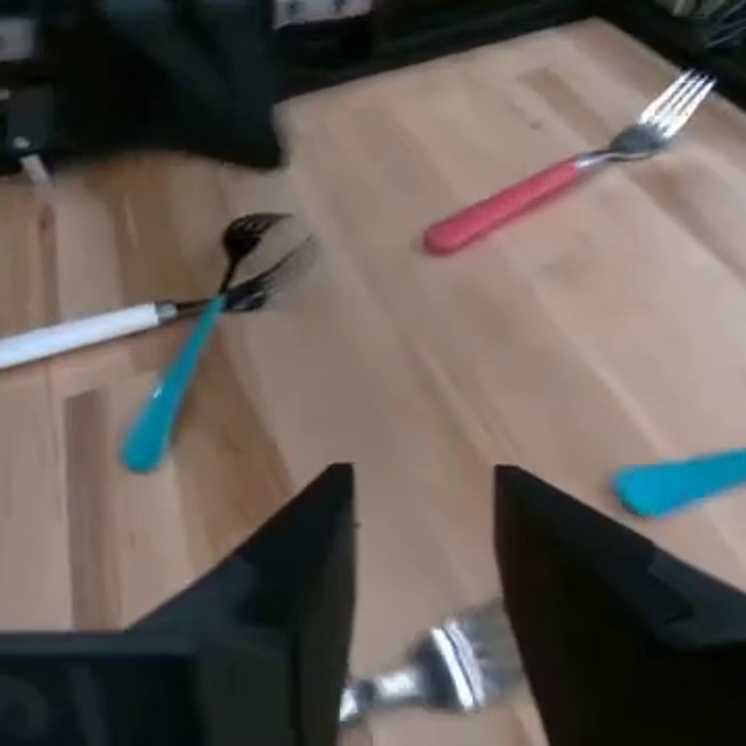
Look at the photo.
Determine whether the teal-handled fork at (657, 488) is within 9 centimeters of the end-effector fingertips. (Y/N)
N.
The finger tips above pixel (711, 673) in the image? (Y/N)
Y.
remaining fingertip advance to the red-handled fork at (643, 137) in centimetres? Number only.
30.9
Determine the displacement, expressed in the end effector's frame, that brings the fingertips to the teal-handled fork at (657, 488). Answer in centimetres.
right by 9.4, down by 6.8 and forward by 11.7
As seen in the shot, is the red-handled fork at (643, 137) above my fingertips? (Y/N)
Y.
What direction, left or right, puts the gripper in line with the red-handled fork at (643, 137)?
right
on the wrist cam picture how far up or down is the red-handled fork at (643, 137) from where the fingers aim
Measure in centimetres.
up by 4.8
